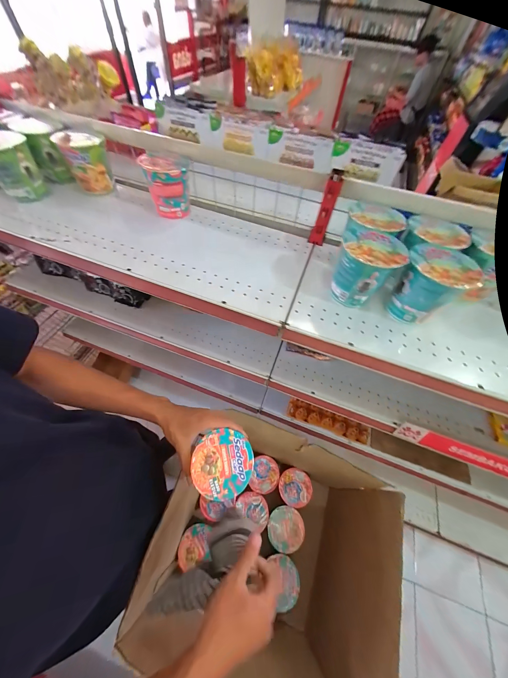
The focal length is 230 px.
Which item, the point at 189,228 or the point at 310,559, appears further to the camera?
the point at 310,559

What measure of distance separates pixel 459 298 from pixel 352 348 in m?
0.268

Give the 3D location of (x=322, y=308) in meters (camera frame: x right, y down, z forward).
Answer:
(0.133, -0.060, 0.444)

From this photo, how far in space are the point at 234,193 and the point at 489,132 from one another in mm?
2105

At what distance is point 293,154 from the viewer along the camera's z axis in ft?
2.167

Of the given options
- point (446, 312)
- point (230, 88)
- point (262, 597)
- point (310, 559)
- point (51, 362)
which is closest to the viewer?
point (262, 597)

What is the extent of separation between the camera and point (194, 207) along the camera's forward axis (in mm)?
628

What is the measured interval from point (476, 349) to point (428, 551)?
1.295 meters

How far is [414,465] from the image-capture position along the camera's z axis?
761 mm

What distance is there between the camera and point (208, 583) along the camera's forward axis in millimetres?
326

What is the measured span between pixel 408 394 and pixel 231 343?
0.489m

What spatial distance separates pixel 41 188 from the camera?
557 millimetres

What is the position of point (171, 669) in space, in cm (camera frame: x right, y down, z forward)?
(-9.1, 36.8, 25.4)

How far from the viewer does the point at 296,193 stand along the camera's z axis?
1.715 ft

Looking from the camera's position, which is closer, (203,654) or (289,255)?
(203,654)

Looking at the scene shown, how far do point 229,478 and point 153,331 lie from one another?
1.500 feet

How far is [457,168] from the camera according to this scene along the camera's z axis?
1.703 m

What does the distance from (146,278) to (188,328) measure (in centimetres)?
25.3

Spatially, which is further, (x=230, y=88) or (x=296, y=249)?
(x=230, y=88)

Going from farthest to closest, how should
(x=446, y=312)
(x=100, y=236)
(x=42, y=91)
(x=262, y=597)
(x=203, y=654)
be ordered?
1. (x=42, y=91)
2. (x=100, y=236)
3. (x=446, y=312)
4. (x=262, y=597)
5. (x=203, y=654)

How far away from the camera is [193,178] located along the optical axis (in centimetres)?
58.1

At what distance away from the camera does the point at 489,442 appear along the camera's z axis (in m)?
0.551

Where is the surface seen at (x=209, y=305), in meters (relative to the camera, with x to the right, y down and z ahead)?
(-0.086, -0.064, 0.438)
